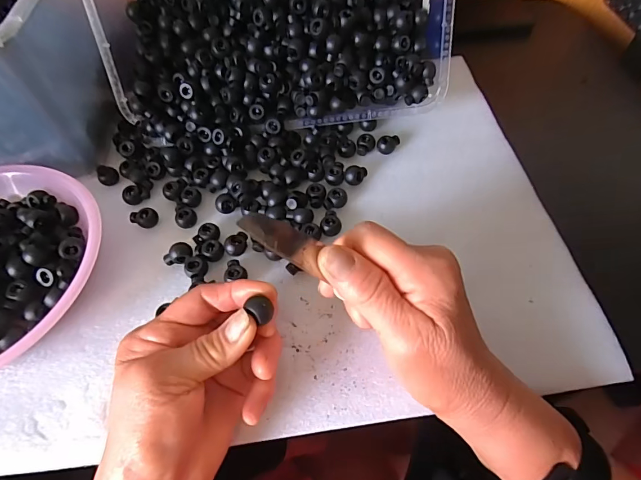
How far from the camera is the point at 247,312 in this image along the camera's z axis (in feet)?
0.724

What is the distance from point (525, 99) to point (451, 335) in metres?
0.410

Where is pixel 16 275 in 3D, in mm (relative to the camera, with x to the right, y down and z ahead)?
(-221, 26, 290)

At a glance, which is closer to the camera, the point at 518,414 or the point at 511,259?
the point at 518,414

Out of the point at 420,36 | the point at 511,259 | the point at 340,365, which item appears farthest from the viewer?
the point at 420,36

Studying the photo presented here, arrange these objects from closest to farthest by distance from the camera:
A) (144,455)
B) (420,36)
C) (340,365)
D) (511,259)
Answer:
(144,455), (340,365), (511,259), (420,36)

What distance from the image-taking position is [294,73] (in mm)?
366

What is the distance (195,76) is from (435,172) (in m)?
0.244

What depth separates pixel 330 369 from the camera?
26.9 cm

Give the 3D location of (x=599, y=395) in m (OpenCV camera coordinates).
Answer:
(0.689, 0.384, 0.944)

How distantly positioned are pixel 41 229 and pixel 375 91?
30.6cm

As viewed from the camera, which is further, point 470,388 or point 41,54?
point 41,54

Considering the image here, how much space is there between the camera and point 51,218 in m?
0.323

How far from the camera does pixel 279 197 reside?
0.338m

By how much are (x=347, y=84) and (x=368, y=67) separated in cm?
2.5

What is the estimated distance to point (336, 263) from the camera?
0.199 meters

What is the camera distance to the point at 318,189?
1.134ft

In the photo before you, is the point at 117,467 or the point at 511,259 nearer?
the point at 117,467

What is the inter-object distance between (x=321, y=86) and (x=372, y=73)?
0.164ft

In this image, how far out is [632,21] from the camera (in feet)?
1.568

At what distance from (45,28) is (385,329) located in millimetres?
321

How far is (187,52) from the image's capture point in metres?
0.362

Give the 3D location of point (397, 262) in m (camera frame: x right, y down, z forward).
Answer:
(0.040, 0.011, 0.200)
